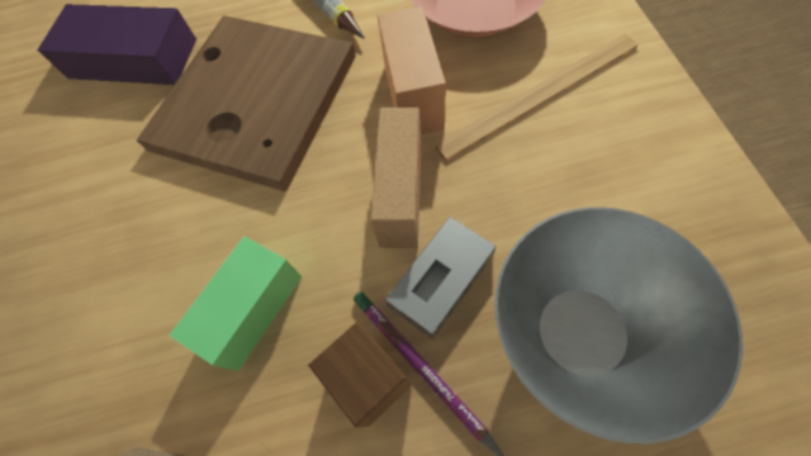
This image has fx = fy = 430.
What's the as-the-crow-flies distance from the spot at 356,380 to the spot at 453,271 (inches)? 3 inches.
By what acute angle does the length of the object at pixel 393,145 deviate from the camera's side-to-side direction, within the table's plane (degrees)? 88 deg.
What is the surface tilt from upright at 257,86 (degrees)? 90 deg.
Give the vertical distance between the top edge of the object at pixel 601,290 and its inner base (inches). 2 inches.
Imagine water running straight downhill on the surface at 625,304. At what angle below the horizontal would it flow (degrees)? 52 deg.
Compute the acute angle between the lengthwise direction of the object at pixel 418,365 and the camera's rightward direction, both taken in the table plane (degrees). 47 deg.
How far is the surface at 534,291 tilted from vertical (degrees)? 36 deg.
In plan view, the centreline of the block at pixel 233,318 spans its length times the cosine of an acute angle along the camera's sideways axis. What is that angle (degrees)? 60 deg.
